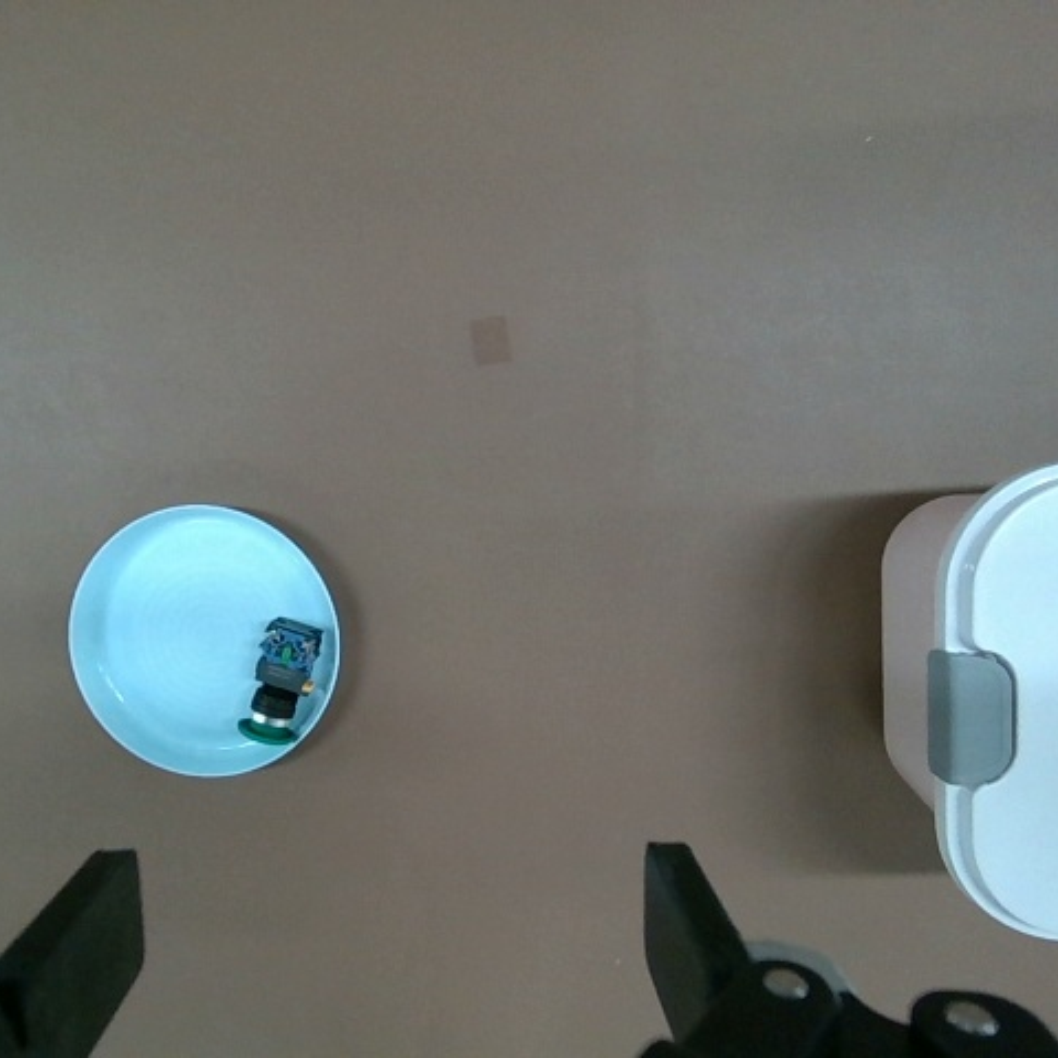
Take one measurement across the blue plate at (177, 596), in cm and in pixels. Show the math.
True size ≈ 18.3 cm
Edges: (203, 505), (203, 774)
Size in the image = 774 - 505 = 269 px
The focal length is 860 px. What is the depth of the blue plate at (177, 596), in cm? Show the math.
Distance from the camera = focal length * true size / size in the image = 860 * 18.3 / 269 = 58.5 cm
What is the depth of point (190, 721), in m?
0.592
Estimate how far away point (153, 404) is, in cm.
57.4
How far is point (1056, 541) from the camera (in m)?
0.397
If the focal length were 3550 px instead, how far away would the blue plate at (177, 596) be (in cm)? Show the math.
Distance from the camera = focal length * true size / size in the image = 3550 * 18.3 / 269 = 241.5 cm
